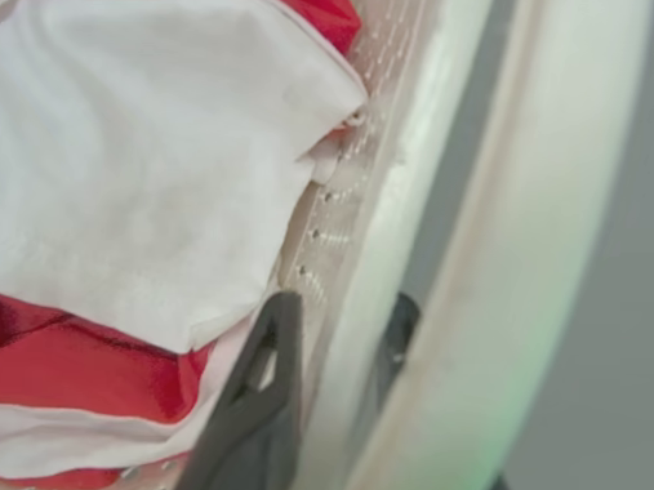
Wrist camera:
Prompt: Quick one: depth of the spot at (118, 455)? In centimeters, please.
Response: Its depth is about 19.9 centimeters.

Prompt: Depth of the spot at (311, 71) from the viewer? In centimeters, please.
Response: Roughly 19.9 centimeters.

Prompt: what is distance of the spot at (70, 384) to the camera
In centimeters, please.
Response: About 20.1 centimeters from the camera.

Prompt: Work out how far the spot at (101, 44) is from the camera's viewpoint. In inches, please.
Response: Approximately 7.6 inches.

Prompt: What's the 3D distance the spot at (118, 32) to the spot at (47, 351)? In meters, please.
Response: ~0.102 meters

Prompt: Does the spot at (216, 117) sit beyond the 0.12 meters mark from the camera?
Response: Yes.

